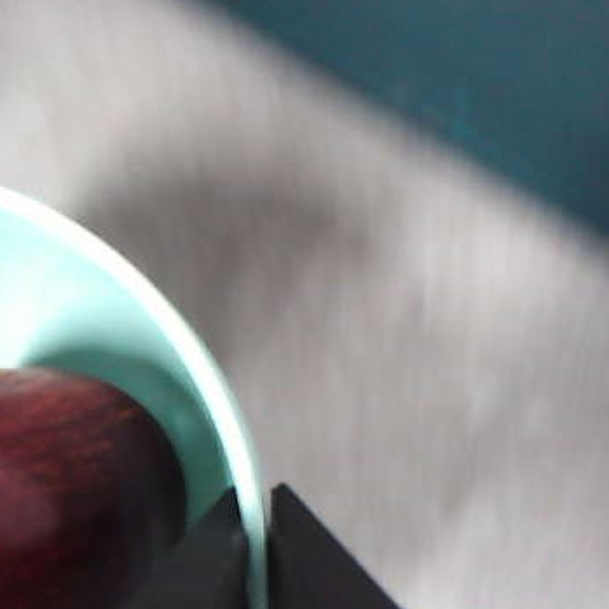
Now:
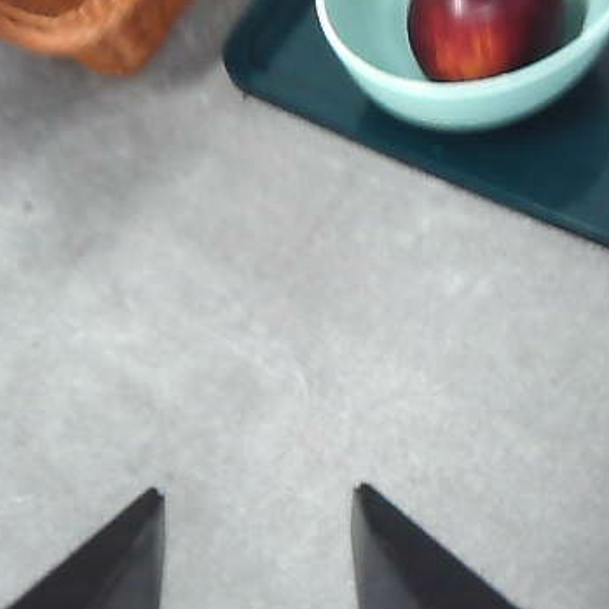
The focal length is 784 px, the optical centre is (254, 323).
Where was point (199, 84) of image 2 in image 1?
out of view
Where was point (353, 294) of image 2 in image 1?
[294, 402]
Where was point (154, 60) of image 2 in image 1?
out of view
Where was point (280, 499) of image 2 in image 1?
out of view
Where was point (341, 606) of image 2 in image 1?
out of view
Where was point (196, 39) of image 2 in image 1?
out of view
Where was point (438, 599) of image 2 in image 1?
on the gripper
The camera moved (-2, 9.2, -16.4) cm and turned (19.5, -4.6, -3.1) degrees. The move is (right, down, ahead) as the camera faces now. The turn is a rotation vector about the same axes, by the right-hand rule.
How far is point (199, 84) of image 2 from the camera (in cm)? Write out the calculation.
Same point in image 1: out of view, so can't triangulate
Depth by eye ≈ 39.9 cm
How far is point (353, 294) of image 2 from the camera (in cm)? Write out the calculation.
Same point in image 1: (294, 402)
Lens distortion: small
With the camera's turn undone = (294, 402) rotated by (-19.5, 4.6, 3.1) degrees = (353, 699)
Disparity in y = 699 - 294 = 405 px
Pixels from centre = 699 - 323 = 376 px
Depth = (focal length * move down - pixels from centre * move ahead) / disparity = (784 * 9.2 - 376 * (-16.4)) / 405 = (7212.8 - (-6166.4)) / 405 = 13379.2 / 405 = 33.0 cm
